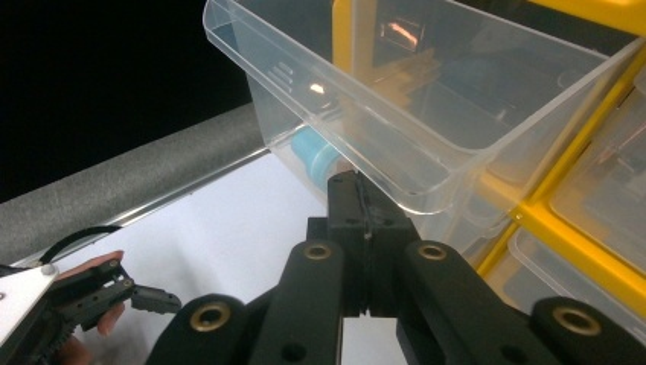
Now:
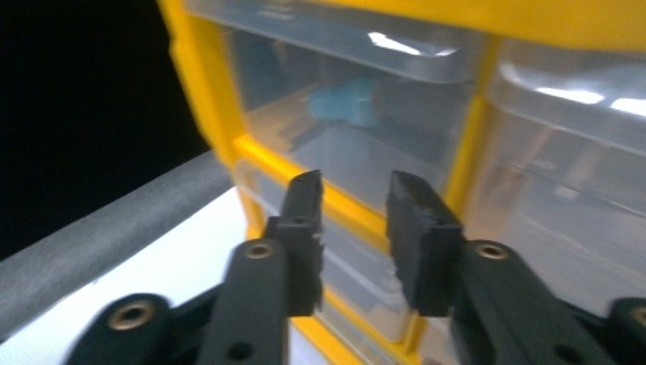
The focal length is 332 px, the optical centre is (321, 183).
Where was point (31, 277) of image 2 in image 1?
[108, 186]
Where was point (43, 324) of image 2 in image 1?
[153, 220]
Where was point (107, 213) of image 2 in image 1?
[173, 140]
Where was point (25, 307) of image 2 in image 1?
[103, 210]
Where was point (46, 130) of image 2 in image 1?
[133, 55]
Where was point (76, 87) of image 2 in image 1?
[162, 17]
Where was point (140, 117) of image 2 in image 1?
[214, 54]
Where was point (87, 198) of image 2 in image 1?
[159, 124]
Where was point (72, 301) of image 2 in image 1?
[174, 206]
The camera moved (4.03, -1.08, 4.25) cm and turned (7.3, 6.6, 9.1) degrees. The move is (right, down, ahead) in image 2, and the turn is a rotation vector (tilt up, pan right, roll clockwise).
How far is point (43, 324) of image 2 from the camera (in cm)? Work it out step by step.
In image 1: (153, 220)
Lens distortion: small
Corrected for the turn = (153, 220) rotated by (-7.3, -6.6, -9.1) degrees = (109, 300)
Shift in x = 109 - 43 = 66 px
Pixels from centre = 109 - 321 = -212 px
Depth = (focal length × move right - pixels from centre × move ahead) / shift = (332 × 4.03 - (-212) × 4.25) / 66 = (1337.96 - (-901)) / 66 = 2238.96 / 66 = 33.9 cm
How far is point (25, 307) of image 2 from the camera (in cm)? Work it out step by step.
In image 1: (103, 210)
Lens distortion: small
Corrected for the turn = (103, 210) rotated by (-7.3, -6.6, -9.1) degrees = (48, 299)
Shift in x = 48 - 25 = 23 px
Pixels from centre = 48 - 321 = -273 px
Depth = (focal length × move right - pixels from centre × move ahead) / shift = (332 × 4.03 - (-273) × 4.25) / 23 = (1337.96 - (-1160.25)) / 23 = 2498.21 / 23 = 108.6 cm
